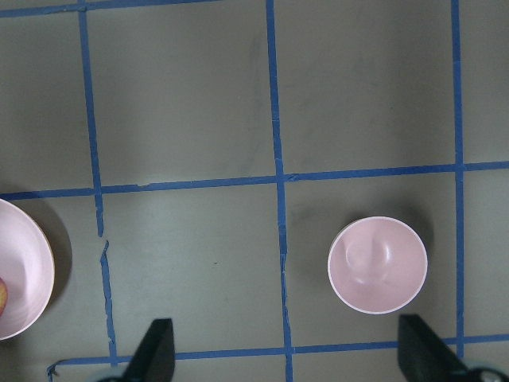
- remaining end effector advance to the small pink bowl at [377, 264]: 33 cm
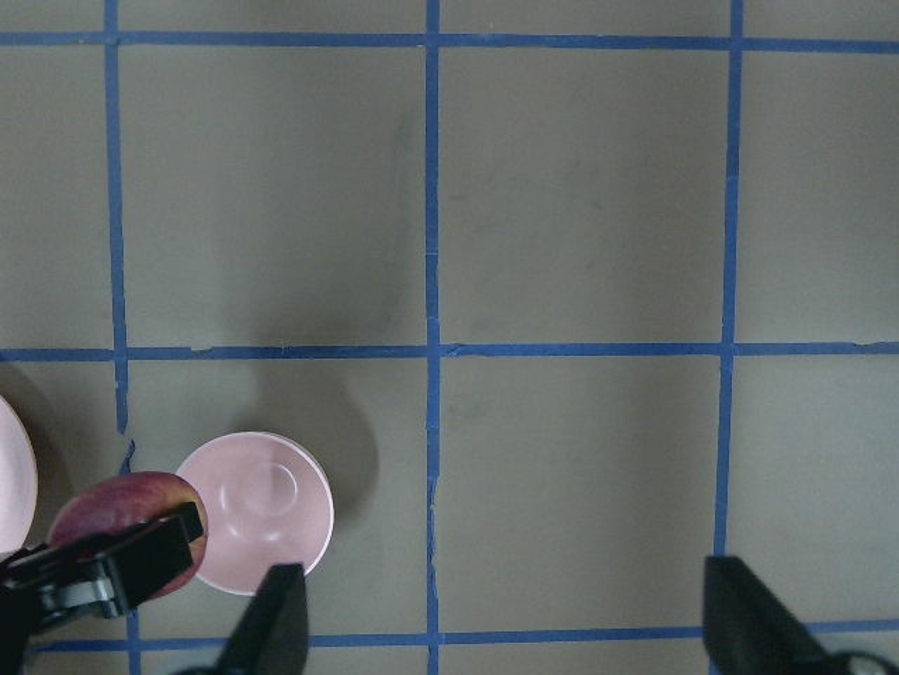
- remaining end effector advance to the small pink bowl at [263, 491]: 35 cm
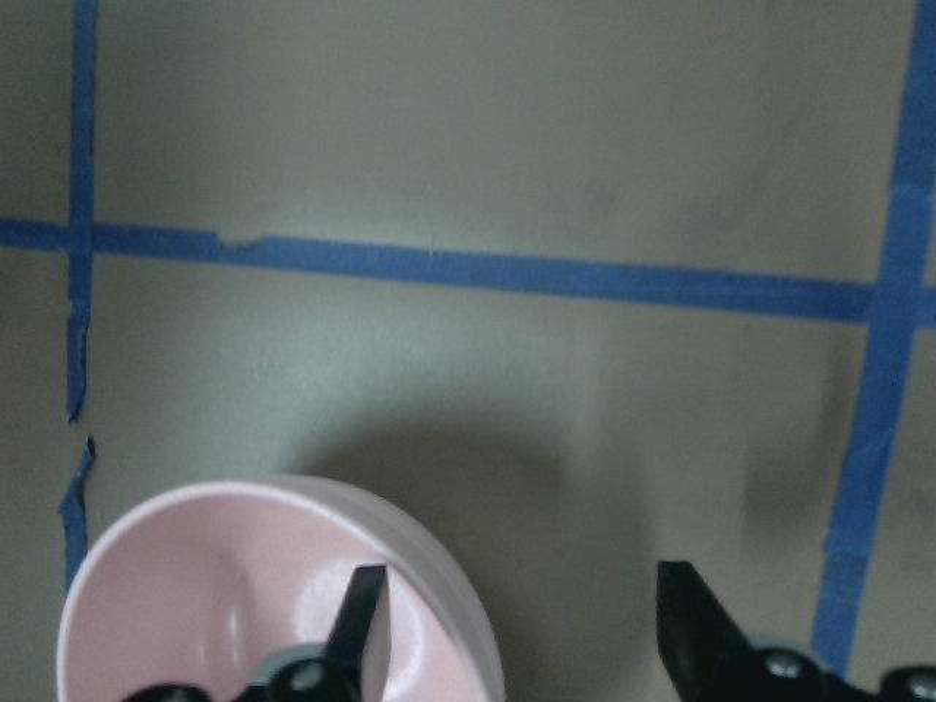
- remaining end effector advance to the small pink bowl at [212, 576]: 5 cm
